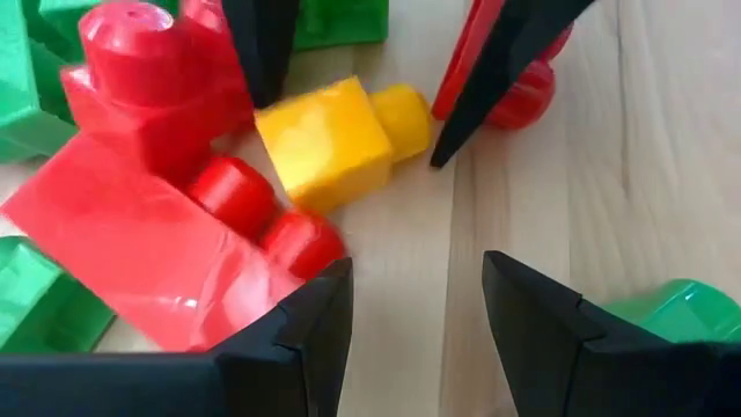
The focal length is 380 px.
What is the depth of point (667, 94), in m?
0.162
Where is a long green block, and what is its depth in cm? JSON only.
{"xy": [54, 317], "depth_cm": 11.9}
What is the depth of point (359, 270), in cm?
13.7
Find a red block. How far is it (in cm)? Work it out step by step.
Location: (170, 260)
Opposite edges: (110, 306), (234, 158)
Size in the image = √((234 − 110)² + (306 − 158)²) = 193 px
Actual size ≈ 5.6 cm
Distance from the camera = focal length × actual size ÷ size in the image = 380 × 5.6 ÷ 193 = 11.0 cm
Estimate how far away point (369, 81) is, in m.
0.159
